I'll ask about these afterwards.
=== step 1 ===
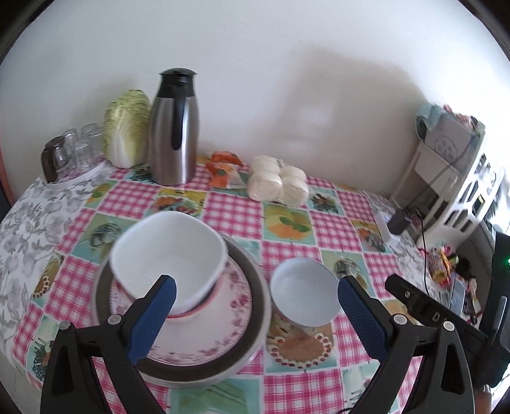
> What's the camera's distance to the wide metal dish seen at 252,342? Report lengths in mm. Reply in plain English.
187 millimetres, roughly.
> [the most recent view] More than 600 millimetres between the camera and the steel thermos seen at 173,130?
no
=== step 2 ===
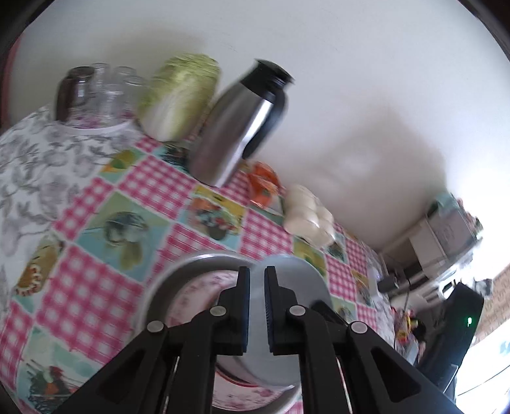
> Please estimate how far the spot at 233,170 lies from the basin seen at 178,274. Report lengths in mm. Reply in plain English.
About 269 millimetres, straight-line.
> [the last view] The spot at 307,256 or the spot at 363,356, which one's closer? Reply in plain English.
The spot at 363,356 is nearer the lens.
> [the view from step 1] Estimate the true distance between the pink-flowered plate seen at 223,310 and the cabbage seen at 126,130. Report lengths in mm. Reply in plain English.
I get 444 millimetres.
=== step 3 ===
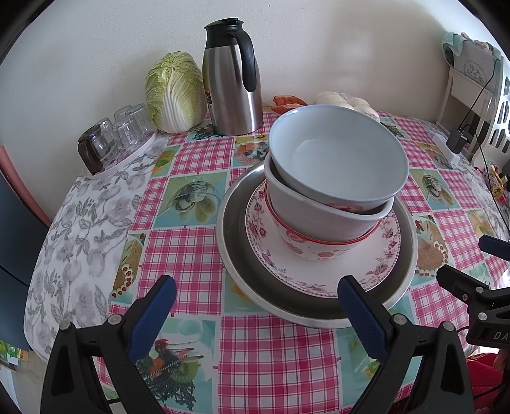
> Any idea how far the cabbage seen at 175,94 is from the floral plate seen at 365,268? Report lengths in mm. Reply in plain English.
Somewhere around 472 millimetres.
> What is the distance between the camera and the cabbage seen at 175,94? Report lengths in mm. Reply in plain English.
Roughly 372 millimetres from the viewpoint.
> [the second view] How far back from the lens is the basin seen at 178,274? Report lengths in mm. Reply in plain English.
Its depth is about 205 millimetres.
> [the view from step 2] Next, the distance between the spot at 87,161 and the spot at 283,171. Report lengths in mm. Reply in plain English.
Somewhere around 524 millimetres.
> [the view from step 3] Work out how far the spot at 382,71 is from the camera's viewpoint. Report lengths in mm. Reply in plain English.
Its depth is about 453 millimetres.
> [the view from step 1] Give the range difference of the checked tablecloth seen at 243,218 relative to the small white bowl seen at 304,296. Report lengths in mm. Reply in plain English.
The gap is 139 millimetres.
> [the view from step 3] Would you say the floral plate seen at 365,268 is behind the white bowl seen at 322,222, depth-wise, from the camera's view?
yes
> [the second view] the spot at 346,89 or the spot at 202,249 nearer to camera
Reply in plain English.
The nearer one is the spot at 202,249.
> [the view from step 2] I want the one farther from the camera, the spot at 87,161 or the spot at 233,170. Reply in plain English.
Looks like the spot at 233,170.
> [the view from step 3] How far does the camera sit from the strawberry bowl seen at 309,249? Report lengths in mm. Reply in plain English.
Roughly 163 millimetres from the viewpoint.
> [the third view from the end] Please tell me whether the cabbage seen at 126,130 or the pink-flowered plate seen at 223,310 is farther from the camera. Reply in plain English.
the cabbage
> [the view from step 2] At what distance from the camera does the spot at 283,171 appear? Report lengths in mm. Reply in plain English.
615 millimetres or so.
